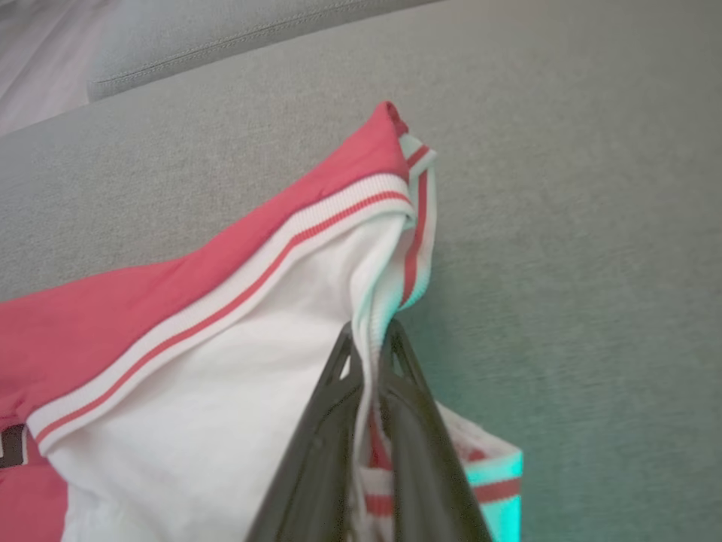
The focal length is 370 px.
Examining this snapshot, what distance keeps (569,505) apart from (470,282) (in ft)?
0.302

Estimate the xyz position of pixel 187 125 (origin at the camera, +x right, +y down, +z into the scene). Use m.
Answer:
(-0.127, -0.107, 0.282)

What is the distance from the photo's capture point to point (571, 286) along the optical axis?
158 mm

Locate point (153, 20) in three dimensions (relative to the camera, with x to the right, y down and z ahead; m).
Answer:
(-0.284, -0.342, 0.529)

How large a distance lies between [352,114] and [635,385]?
215 millimetres

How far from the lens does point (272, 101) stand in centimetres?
27.8

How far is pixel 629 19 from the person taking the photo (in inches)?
10.39

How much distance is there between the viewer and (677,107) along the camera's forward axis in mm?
205

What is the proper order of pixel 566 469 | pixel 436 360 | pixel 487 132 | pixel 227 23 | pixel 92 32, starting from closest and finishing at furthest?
pixel 566 469, pixel 436 360, pixel 487 132, pixel 227 23, pixel 92 32

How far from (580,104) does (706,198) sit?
8.7 centimetres

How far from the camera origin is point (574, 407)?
13.1 centimetres

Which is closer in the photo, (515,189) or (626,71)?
(515,189)

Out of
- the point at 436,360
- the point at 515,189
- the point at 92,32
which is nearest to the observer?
the point at 436,360

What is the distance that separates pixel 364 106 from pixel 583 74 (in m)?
0.137

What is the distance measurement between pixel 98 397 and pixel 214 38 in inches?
20.13

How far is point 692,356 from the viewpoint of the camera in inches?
5.19

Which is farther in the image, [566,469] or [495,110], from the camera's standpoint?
[495,110]

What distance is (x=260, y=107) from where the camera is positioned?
0.905 ft

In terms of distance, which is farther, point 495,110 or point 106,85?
point 106,85

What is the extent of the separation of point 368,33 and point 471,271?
0.252m

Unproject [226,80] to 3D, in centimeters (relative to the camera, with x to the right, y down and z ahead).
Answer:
(-11.0, -15.6, 31.8)

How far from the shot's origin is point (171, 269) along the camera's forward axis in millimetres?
182

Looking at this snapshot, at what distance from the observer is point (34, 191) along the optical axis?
0.277m
